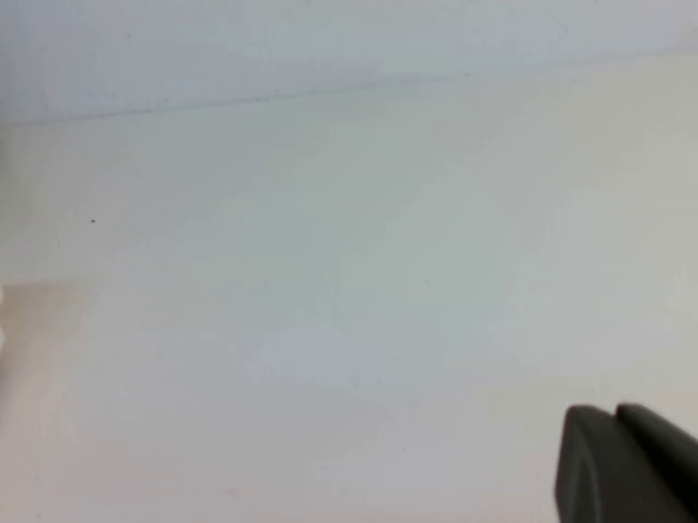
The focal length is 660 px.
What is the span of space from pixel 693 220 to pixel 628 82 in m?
0.180

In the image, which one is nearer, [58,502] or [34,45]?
[58,502]

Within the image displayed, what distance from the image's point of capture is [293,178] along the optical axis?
0.463 m

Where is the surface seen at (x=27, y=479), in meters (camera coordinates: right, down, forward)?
(-0.141, 0.090, 0.296)

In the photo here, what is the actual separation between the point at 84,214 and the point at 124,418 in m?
0.185

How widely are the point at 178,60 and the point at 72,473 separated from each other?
356 millimetres

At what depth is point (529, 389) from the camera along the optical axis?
31.2 centimetres

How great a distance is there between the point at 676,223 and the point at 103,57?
436 mm

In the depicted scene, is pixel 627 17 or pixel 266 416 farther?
pixel 627 17

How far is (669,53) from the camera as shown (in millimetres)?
559

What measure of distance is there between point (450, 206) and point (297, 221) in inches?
3.90

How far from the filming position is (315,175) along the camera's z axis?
463 millimetres

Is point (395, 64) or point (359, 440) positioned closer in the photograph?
point (359, 440)

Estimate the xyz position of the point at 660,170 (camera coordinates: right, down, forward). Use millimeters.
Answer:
(205, -69, 436)

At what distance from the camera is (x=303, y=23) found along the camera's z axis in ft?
1.724

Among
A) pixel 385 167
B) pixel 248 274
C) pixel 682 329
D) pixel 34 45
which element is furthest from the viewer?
pixel 34 45

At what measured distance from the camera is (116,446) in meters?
0.306

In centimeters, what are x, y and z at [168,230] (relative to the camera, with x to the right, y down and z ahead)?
(-11.4, -3.0, 42.7)

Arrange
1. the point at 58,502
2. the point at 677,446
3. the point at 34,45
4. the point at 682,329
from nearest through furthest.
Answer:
the point at 677,446
the point at 58,502
the point at 682,329
the point at 34,45

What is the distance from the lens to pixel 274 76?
55.2cm

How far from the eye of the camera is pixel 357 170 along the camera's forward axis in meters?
0.463

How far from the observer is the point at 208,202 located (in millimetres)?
448

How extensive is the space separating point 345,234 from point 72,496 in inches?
8.19
